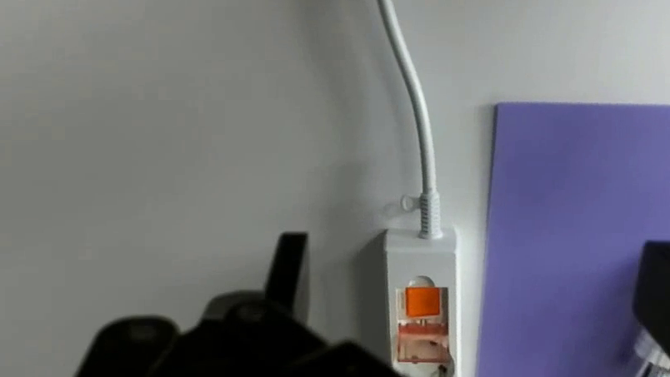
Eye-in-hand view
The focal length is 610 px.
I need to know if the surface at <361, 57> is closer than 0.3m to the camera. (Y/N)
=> N
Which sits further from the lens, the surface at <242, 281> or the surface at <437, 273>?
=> surface at <242, 281>
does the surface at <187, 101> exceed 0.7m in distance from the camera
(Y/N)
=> N
